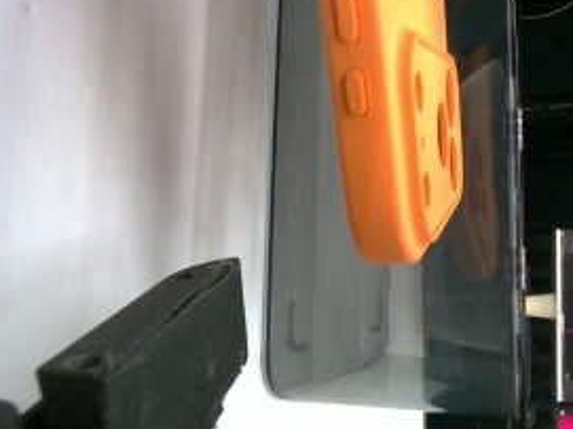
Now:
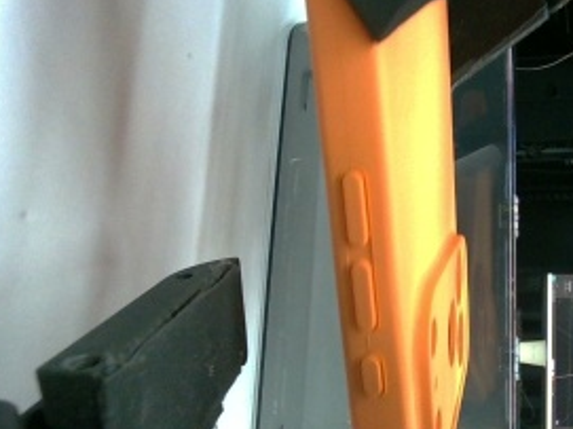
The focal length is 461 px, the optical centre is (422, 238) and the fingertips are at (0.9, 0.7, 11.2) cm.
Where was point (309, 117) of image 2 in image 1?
[307, 0]
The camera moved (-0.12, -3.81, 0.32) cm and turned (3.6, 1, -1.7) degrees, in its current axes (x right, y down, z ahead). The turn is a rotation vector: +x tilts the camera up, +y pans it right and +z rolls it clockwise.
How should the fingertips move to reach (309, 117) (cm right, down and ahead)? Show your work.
In image 1: (307, 0)
Lens distortion: small
With the camera's turn undone = (307, 0) rotated by (-3.6, -1, 1.7) degrees = (309, 31)
Disparity in y = 31 - 117 = -86 px
Pixels from centre = 31 - 238 = -207 px
Depth = (focal length × move down - pixels from centre × move ahead) / disparity = (461 × (-3.81) - (-207) × 0.32) / (-86) = (-1756.41 - (-66.24)) / (-86) = -1690.17 / (-86) = 19.7 cm
Right of the camera = (x - centre x) × depth / focal length = (309 - 422) × 19.7 / 461 = -4.8 cm
Down from the camera = (y - centre y) × depth / focal length = (117 - 238) × 19.7 / 461 = -5.2 cm
Offset = (right, down, depth) - fingertips = (-4.8, -5.2, 19.7) - (0.9, 0.7, 11.2) = (-5.7, -5.9, 8.5) cm
Between the fingers? no
